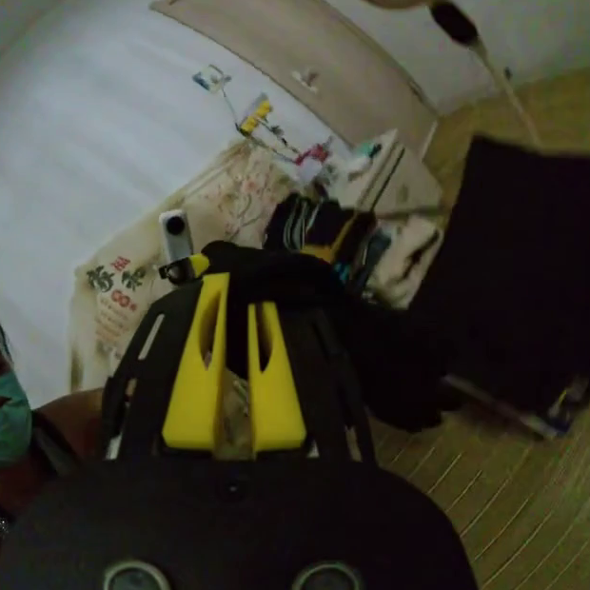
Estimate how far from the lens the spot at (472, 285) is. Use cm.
35.3 cm
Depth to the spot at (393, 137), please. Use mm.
1143 mm
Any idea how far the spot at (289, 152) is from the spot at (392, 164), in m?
0.531 m
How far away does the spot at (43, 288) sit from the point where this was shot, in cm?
88.3 cm
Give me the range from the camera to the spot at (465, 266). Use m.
0.374 m
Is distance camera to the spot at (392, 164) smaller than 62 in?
yep
